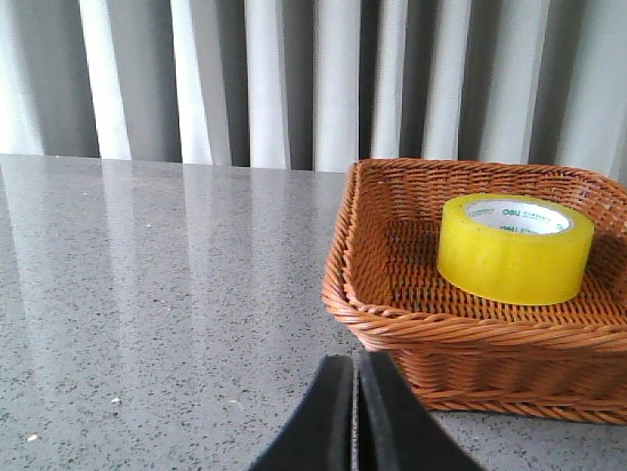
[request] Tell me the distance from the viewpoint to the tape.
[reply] approx. 39.4 cm
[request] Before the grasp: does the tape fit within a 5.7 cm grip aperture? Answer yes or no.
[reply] no
